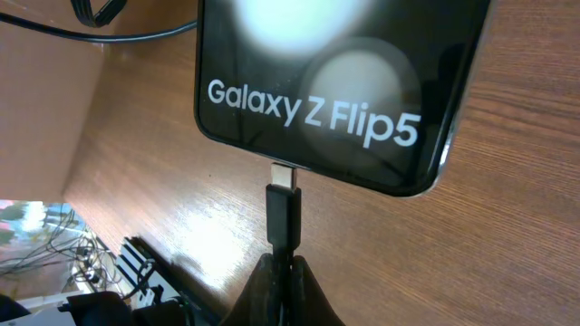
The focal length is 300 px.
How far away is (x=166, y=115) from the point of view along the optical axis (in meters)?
0.534

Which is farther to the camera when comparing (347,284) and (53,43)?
(53,43)

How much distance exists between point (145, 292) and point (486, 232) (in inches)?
17.38

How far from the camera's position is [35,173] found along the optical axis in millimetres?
684

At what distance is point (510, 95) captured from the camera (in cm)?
25.7

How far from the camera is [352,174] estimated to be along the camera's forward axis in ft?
0.224

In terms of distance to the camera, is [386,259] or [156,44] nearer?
[386,259]

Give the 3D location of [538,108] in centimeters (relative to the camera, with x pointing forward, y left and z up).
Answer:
(24.5, -21.1, 4.5)

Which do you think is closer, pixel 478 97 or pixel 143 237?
pixel 478 97

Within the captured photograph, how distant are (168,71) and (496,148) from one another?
53.1 cm

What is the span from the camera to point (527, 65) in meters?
0.254

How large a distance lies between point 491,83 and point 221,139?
0.283 m

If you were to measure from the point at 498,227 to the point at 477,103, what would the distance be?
0.112 meters

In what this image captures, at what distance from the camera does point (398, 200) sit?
29.4 centimetres

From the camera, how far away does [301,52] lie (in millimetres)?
69

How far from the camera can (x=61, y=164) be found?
2.348ft

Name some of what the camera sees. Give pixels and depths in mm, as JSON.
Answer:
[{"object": "charger", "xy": [282, 217], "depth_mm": 89}]

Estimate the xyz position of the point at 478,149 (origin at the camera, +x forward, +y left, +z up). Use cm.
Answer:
(26.3, -17.2, 1.1)
